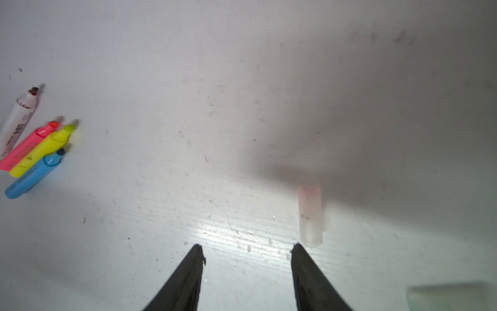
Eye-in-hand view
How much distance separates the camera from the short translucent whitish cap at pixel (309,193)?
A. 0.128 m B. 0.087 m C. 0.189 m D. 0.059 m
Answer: A.
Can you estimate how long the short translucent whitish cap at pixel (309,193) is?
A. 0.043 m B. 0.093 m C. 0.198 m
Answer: A.
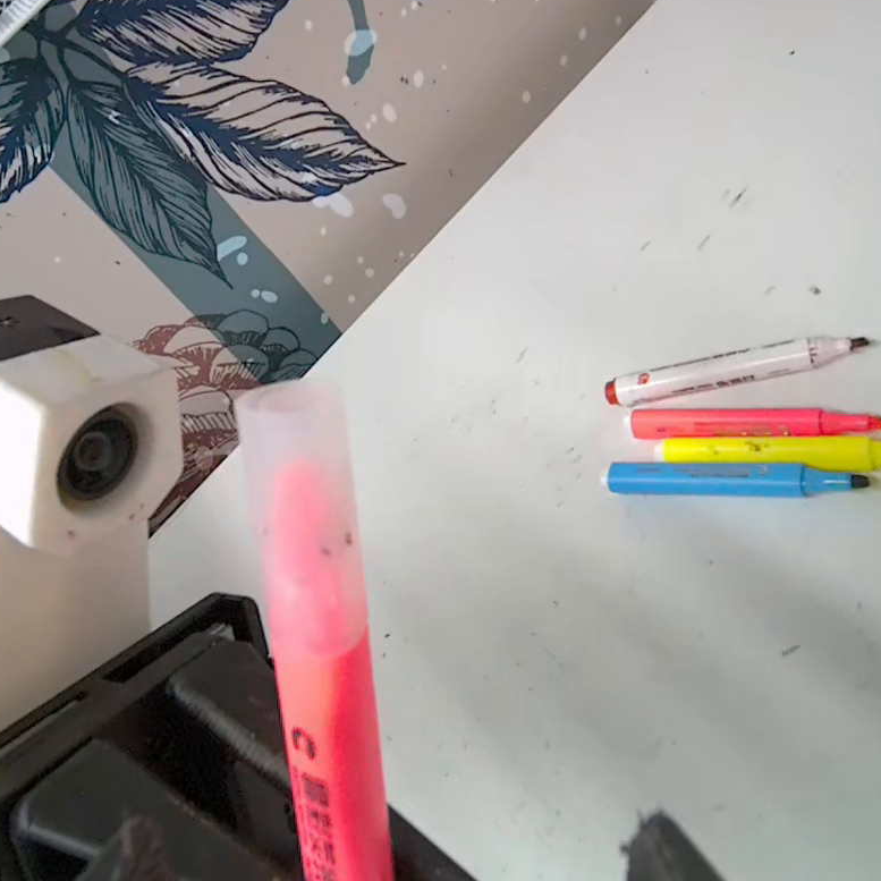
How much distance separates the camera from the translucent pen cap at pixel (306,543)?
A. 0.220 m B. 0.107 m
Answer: B.
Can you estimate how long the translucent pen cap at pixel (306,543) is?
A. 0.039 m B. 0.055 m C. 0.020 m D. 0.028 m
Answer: A.
